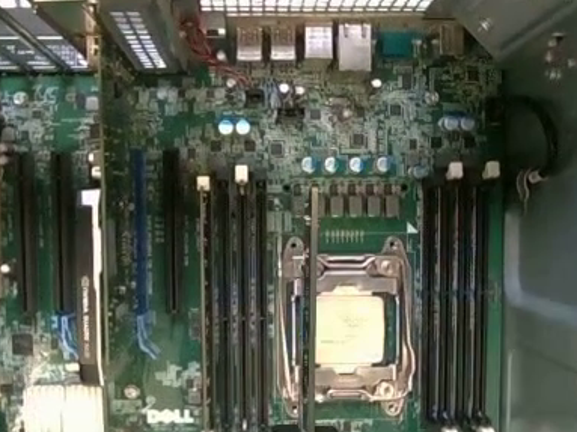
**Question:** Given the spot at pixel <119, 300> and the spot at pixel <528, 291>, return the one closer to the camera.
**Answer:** Going with the spot at pixel <119, 300>.

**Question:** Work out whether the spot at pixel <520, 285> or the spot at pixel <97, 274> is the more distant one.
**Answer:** That's the spot at pixel <520, 285>.

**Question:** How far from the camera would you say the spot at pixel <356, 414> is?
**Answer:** Around 33.5 centimeters.

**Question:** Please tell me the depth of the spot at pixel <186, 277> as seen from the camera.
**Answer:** Looks like 33.1 centimeters.

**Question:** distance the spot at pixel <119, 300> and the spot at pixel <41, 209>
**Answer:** That's roughly 8.7 centimeters.

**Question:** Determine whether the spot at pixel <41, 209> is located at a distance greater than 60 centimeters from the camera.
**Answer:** No.

